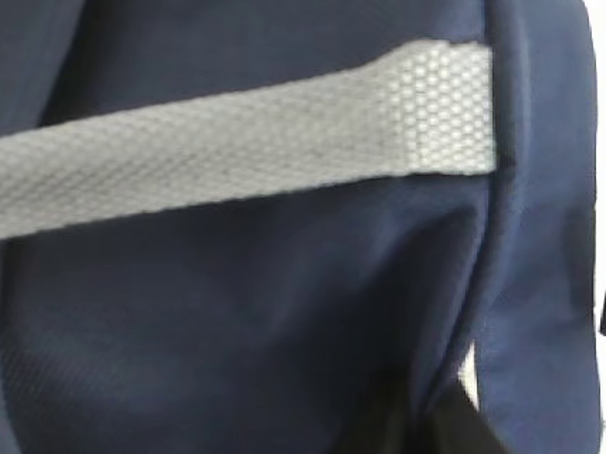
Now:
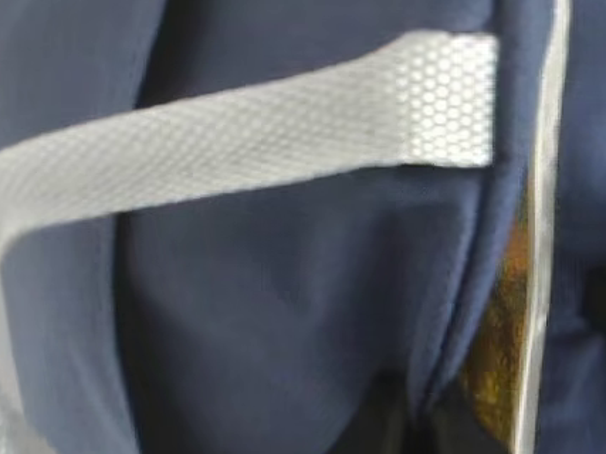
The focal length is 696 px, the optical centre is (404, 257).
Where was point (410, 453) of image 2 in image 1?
on the gripper
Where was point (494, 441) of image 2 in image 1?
on the gripper
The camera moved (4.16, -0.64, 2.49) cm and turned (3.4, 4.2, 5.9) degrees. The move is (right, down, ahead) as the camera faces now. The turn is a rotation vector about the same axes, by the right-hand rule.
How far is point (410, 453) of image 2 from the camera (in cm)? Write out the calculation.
Match in image 1: it moves with the camera, so can't triangulate
Estimated depth ≈ 10.0 cm
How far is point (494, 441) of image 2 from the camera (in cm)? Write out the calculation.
Match in image 1: it moves with the camera, so can't triangulate
Estimated depth ≈ 9.3 cm
